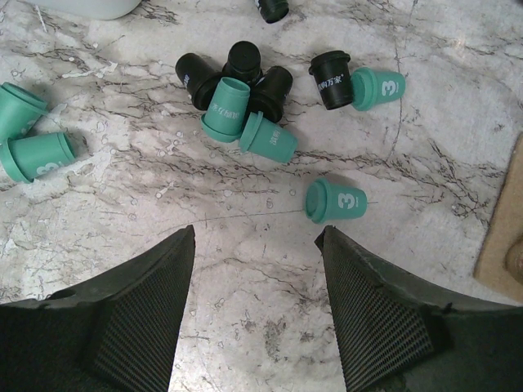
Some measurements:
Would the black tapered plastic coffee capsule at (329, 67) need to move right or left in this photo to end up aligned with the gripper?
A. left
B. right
A.

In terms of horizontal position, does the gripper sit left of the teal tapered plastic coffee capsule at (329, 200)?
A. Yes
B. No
A.

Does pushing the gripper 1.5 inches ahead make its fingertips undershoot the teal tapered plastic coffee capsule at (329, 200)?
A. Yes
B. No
A.

